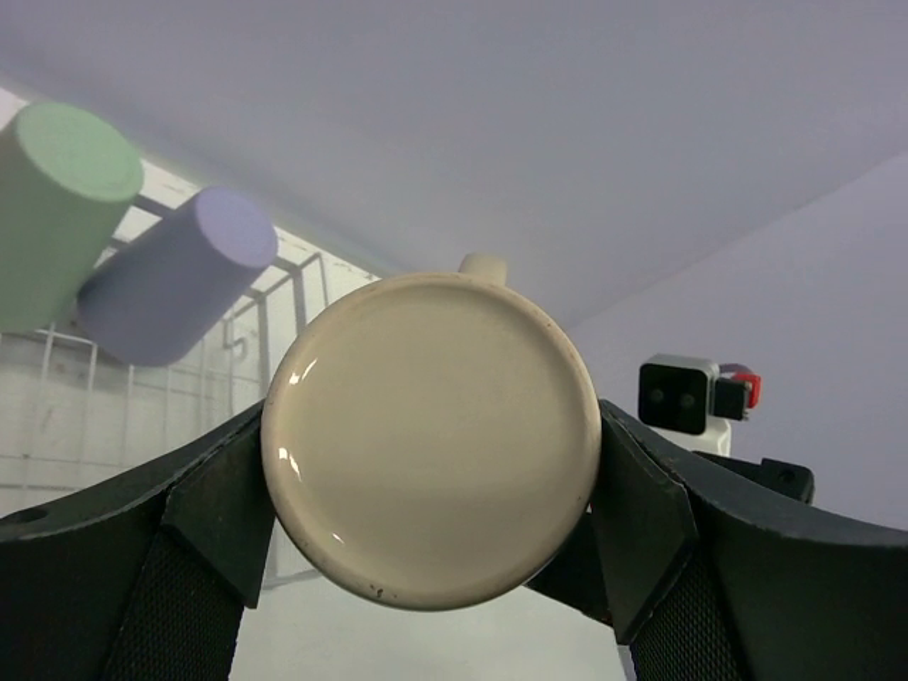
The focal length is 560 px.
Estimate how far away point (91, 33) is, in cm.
47.2
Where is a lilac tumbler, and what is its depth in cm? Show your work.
Location: (149, 304)
Endpoints: (104, 349), (251, 202)
Size in the image = √((251 - 104)² + (349 - 202)²) = 208 px
Real size ≈ 14.4 cm
Distance from the camera = focal length × real size / size in the image = 560 × 14.4 / 208 = 38.8 cm
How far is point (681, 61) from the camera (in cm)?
62.4
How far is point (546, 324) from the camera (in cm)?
12.3
